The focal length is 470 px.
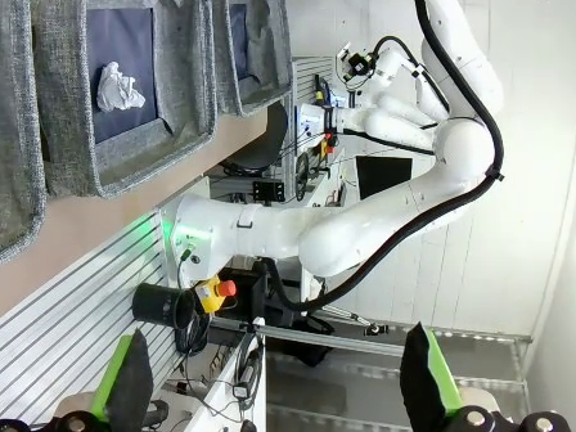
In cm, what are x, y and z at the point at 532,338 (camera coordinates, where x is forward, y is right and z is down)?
(378.1, 226.3, 110.8)

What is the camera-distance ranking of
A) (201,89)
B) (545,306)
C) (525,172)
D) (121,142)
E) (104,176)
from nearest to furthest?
1. (104,176)
2. (121,142)
3. (201,89)
4. (525,172)
5. (545,306)

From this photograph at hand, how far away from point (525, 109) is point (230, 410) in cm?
307.7

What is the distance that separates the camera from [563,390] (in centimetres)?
297.1

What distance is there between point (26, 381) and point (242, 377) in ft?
2.34

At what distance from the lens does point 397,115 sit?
81.24 inches

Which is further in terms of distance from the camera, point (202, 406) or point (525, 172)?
point (525, 172)

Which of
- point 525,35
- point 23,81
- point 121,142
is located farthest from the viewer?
point 525,35

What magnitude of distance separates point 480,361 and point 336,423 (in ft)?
4.67

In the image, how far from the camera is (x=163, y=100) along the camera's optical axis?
62.3 cm

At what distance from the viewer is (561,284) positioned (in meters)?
3.37

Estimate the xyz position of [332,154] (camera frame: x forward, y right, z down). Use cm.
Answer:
(260.2, 25.2, -34.2)

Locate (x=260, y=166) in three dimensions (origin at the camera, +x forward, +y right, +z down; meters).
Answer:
(1.664, -0.098, -0.177)

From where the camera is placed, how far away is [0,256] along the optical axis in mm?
287

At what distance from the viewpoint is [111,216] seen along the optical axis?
55.2 centimetres

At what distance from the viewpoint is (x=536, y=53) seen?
297.4 cm

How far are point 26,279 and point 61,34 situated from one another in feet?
0.79

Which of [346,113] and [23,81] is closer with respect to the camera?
[23,81]

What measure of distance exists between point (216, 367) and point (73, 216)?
31.66 inches

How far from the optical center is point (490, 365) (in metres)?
3.76

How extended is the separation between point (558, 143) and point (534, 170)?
11.62 inches

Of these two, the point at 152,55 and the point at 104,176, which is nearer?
the point at 104,176

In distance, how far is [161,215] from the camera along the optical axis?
954 mm
